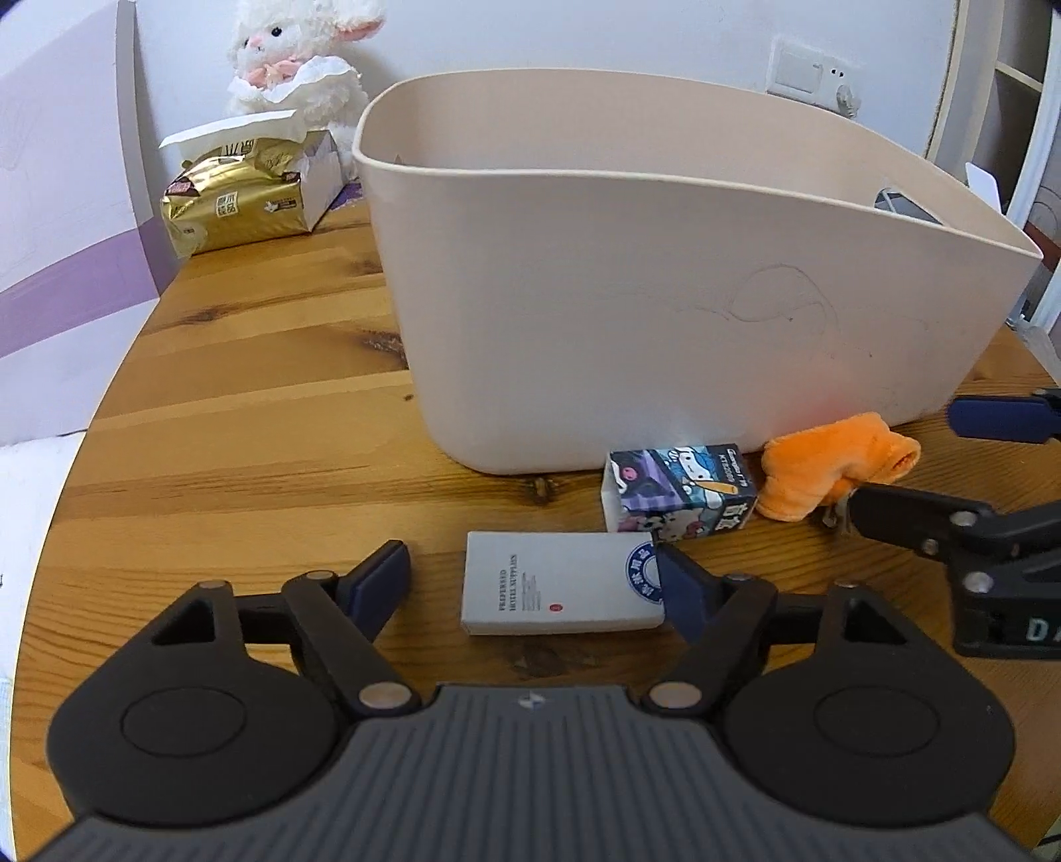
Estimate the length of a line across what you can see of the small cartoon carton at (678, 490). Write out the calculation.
Actual size ≈ 3.1 cm
Edges: (676, 447), (681, 538)
Apparent size = √((681 − 676)² + (538 − 447)²) = 91 px
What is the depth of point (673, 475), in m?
0.16
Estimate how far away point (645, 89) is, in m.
0.23
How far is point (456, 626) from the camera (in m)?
0.14
